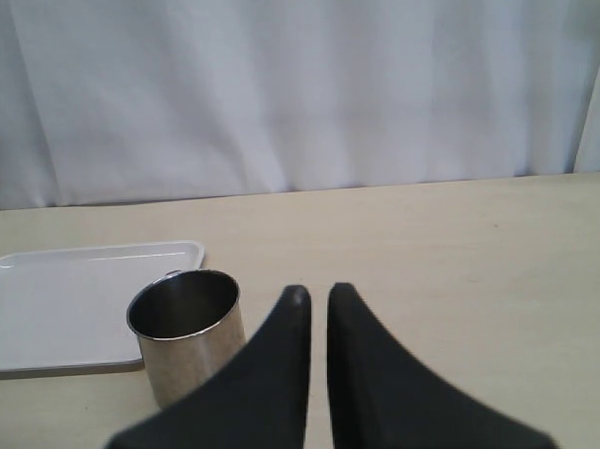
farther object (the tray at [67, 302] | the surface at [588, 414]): The tray at [67, 302]
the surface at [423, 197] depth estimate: 66.3 cm
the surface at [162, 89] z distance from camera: 65.7 cm
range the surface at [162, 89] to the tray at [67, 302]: 30.4 cm
